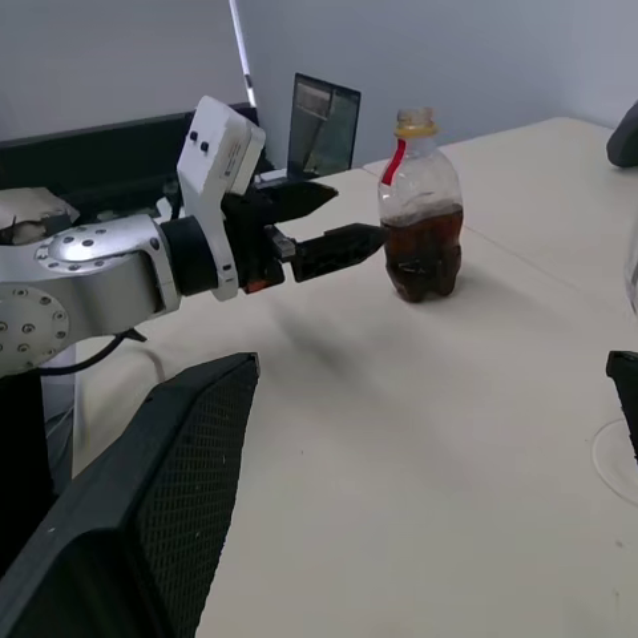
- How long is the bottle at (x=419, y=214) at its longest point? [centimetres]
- 14.2 centimetres
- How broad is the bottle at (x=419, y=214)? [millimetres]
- 64 millimetres
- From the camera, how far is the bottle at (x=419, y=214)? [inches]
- 15.4 inches
